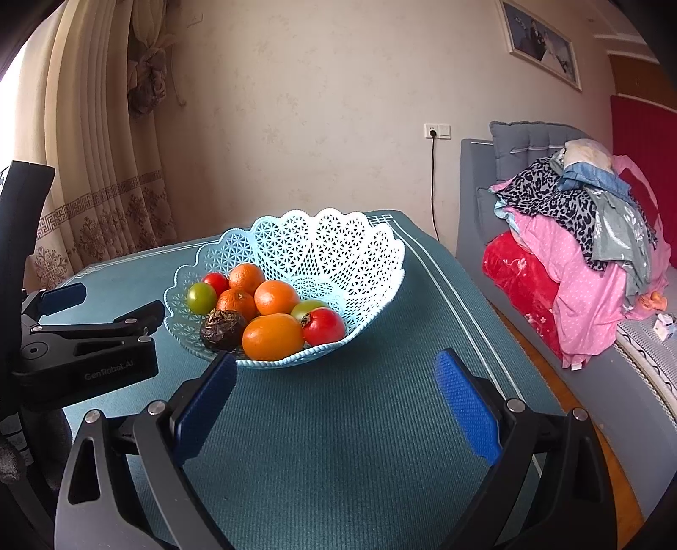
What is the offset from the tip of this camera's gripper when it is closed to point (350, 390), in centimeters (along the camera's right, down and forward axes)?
(0.9, 4.3, 4.3)

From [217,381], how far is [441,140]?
1.63 metres

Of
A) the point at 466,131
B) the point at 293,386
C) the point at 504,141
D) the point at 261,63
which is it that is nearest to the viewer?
the point at 293,386

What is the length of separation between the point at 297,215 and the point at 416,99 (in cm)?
135.9

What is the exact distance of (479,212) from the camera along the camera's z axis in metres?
1.32

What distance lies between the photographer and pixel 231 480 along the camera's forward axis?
11.4cm

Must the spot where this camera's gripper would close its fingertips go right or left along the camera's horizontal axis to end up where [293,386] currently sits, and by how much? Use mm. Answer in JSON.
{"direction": "left", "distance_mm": 32}

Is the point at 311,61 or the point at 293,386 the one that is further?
the point at 311,61

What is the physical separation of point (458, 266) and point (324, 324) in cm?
20.4

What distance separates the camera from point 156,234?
1.15 m

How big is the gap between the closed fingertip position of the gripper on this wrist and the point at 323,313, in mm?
48

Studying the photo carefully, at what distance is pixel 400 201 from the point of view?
1.45 metres

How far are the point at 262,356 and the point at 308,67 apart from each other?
4.677 ft

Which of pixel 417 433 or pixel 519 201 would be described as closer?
pixel 417 433

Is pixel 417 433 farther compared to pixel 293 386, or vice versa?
pixel 293 386

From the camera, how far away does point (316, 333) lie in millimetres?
168

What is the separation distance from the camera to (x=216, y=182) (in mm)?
1228

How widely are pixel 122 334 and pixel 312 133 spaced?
1.35m

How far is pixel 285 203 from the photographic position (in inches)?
53.49

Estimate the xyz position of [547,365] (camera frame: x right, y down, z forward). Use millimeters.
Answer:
(967, 398, 842)

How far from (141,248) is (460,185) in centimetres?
178.3

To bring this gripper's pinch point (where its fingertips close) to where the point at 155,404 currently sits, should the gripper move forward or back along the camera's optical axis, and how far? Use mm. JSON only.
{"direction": "back", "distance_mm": 69}

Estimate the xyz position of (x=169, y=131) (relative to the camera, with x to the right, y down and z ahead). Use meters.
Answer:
(-0.906, -0.796, 1.024)

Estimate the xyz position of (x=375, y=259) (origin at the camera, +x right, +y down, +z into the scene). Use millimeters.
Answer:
(39, -19, 250)

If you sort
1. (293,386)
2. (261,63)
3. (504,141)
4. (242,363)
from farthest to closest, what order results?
(504,141), (261,63), (293,386), (242,363)

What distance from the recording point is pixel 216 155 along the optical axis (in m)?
1.16

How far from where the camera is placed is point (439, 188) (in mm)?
1439
